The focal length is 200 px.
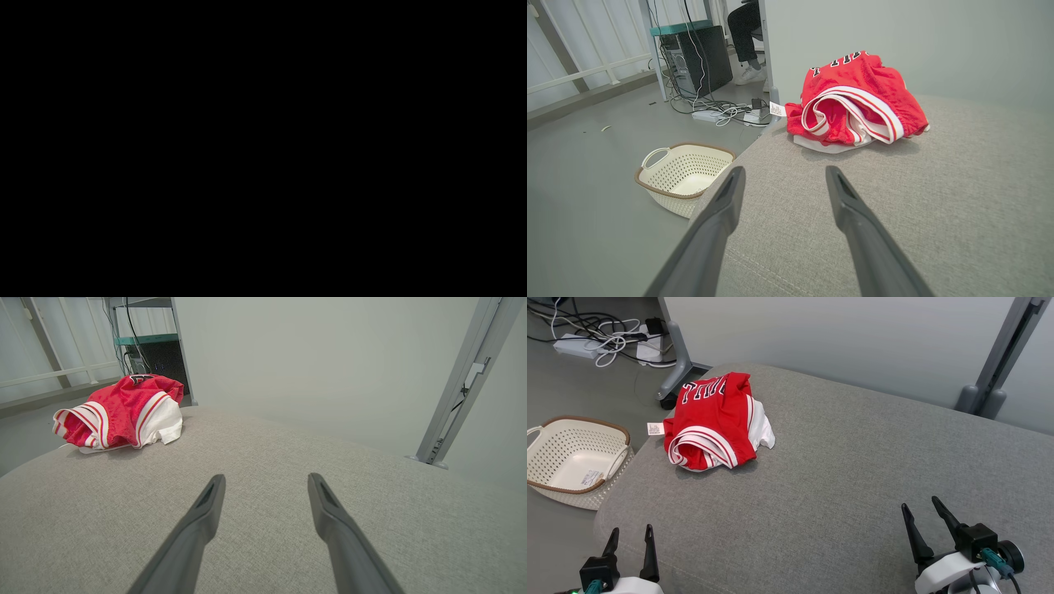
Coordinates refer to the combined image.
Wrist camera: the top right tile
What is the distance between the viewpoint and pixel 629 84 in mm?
1702

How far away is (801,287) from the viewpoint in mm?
160

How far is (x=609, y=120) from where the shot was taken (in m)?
1.266

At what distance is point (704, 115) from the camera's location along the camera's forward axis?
121.2 cm

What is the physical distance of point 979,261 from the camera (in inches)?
6.07

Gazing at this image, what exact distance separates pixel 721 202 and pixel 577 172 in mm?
1177

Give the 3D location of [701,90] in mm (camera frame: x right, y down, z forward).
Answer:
(-617, -368, 1429)

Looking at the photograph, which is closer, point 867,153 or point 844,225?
point 844,225

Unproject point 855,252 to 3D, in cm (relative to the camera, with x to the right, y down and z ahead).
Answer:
(2.3, 3.8, 6.9)

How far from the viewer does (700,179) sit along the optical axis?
76.0cm

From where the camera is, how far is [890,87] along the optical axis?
25.7cm

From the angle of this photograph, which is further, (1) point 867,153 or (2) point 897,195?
(1) point 867,153

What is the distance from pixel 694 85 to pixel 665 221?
1032mm

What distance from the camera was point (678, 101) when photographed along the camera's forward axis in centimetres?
144.7

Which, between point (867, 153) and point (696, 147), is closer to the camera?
point (867, 153)

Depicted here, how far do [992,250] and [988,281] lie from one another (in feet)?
0.095

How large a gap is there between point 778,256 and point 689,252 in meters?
0.138
